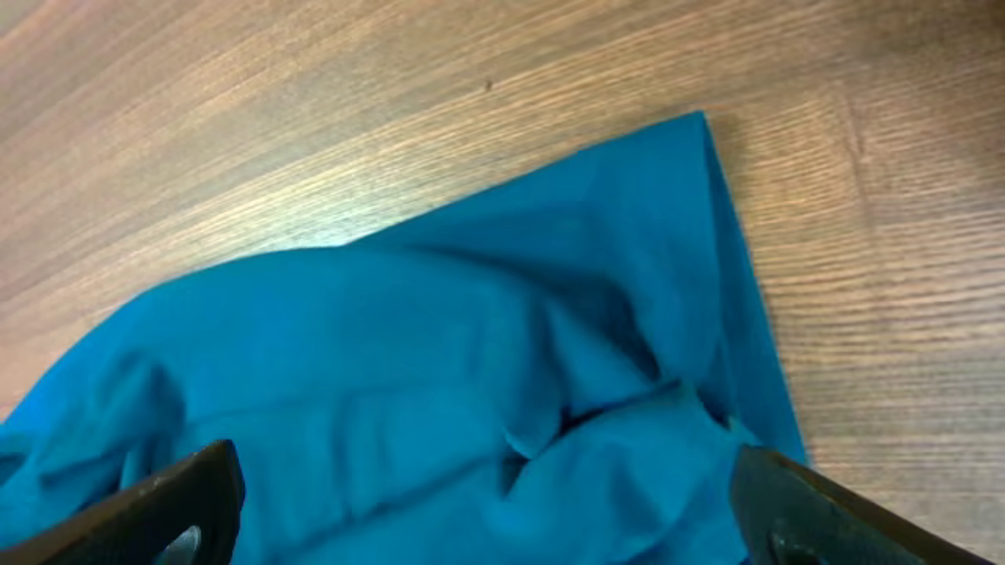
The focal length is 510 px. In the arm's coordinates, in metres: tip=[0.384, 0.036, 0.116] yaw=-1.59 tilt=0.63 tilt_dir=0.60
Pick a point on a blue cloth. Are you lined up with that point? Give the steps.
Blue cloth: at (487, 383)
Spot straight below the gripper: (614, 389)
Offset right in the picture ≈ -0.055 m
Offset up in the picture ≈ 0.000 m
Picture right, in the arm's axes = (cos(yaw), sin(yaw)) = (cos(-1.59), sin(-1.59)) = (-0.019, -1.000)
Picture up, in the arm's axes = (-sin(yaw), cos(yaw)) = (1.000, -0.019)
Move = offset right × picture right + offset up × picture up = -0.055 × (-0.019, -1.000) + 0.000 × (1.000, -0.019) = (0.001, 0.055) m
New position = tip + move = (0.384, 0.036) + (0.001, 0.055) = (0.385, 0.091) m
Distance to move = √(0.001² + 0.055²) = 0.055 m
Lined up (within 0.02 m)? 0.055 ≥ 0.02, so no
